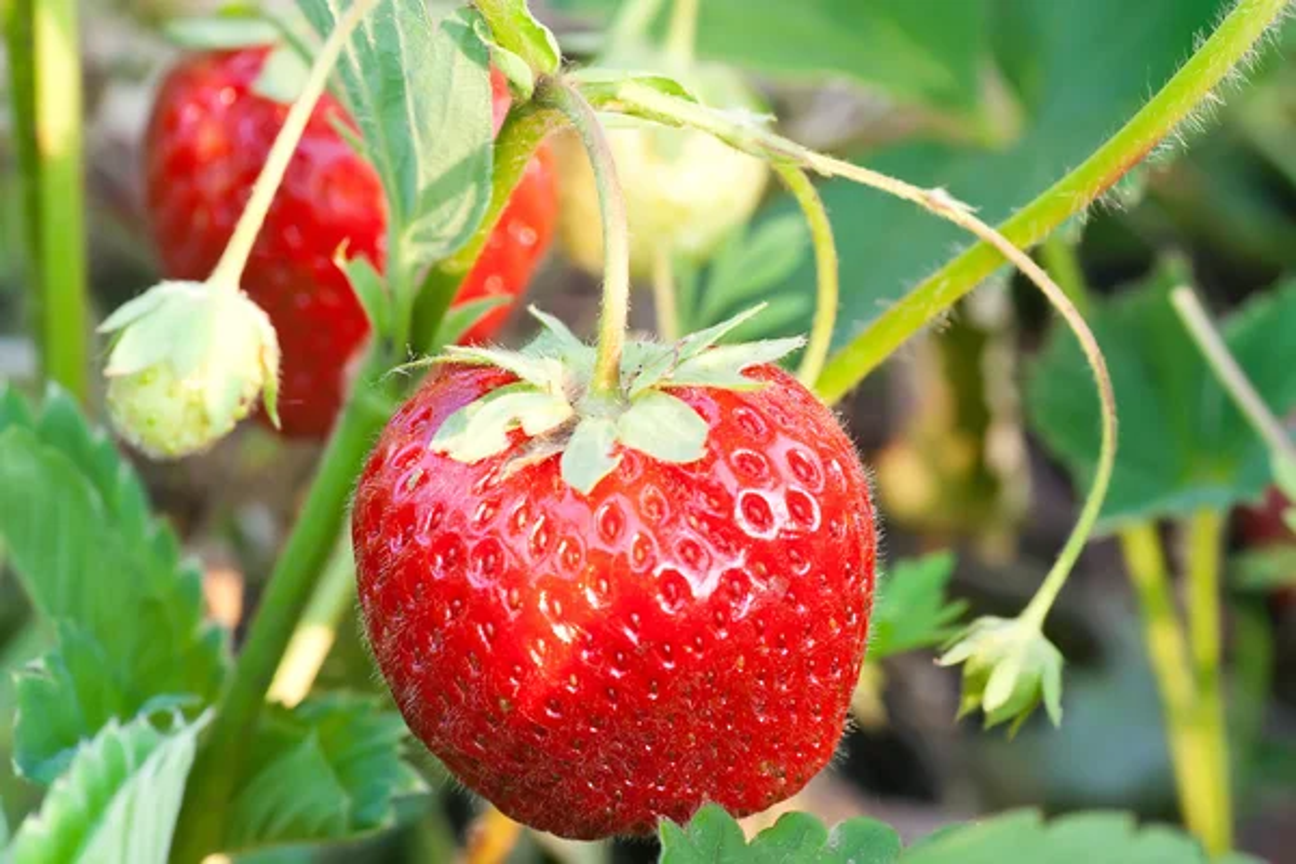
Q: The unripe white strawberry at <189, 366> and the green calyx at <599, 415>: distance? Roughly is fine. Reply in plain English.
A: They're about 28 millimeters apart.
Q: Is the unripe white strawberry at <189, 366> less than 440 millimeters away from where the picture was taken? (Y/N)
A: Y
Q: How far off is the ripe red strawberry at <621, 605> from whoever took this picture? Roughly is fine. Reply in plain English.
A: The camera is 175 millimeters from the ripe red strawberry at <621, 605>.
Q: Give the depth of the spot at <577, 493> relative to the camera. Roughly is fine. Reply in plain English.
A: Somewhere near 175 millimeters.
Q: Which of the spot at <299, 417> or the green calyx at <599, 415> is the shorter distance from the camera? Reply in plain English.
A: The closer one is the green calyx at <599, 415>.
